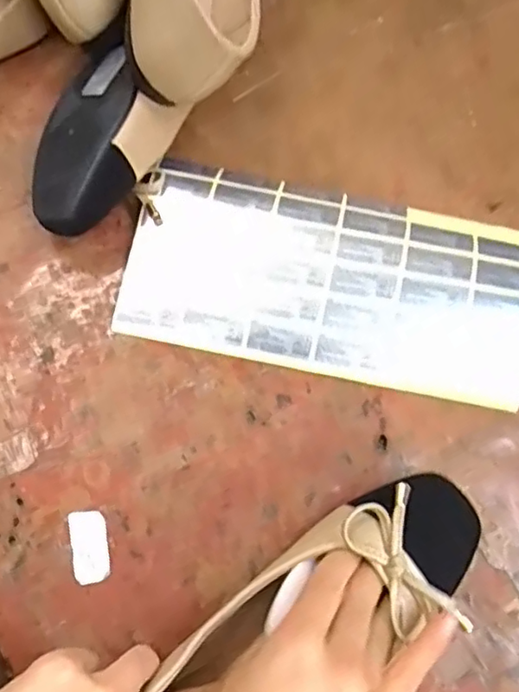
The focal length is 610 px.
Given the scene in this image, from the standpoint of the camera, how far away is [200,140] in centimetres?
44.5

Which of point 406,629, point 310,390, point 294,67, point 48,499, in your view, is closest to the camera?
point 406,629

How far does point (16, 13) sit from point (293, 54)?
196mm

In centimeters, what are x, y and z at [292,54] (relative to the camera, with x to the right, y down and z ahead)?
(2.3, -21.2, 47.8)

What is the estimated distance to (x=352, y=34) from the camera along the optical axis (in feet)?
1.580

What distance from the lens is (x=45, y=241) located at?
0.403 meters

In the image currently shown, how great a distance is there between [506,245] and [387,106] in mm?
132

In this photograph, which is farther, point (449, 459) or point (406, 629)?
point (449, 459)

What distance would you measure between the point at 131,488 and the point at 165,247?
0.505 ft

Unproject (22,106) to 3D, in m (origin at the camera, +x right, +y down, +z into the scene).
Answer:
(-0.170, -0.169, 0.447)

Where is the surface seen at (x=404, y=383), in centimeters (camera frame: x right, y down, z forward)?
(8.7, 2.4, 37.5)

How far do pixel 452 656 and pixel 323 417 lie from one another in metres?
0.148

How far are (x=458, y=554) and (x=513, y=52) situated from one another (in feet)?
1.192

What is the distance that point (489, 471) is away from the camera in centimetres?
36.2

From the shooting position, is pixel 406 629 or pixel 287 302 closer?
pixel 406 629

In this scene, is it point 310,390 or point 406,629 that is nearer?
point 406,629

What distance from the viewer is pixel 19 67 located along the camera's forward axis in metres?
0.463

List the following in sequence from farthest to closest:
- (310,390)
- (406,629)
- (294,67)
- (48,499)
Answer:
(294,67) > (310,390) > (48,499) > (406,629)

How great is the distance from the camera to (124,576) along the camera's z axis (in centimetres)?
32.9

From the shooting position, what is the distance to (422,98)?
18.11 inches

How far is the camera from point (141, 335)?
1.267 ft

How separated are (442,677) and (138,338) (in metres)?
0.260

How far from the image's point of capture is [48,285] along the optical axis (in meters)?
0.398
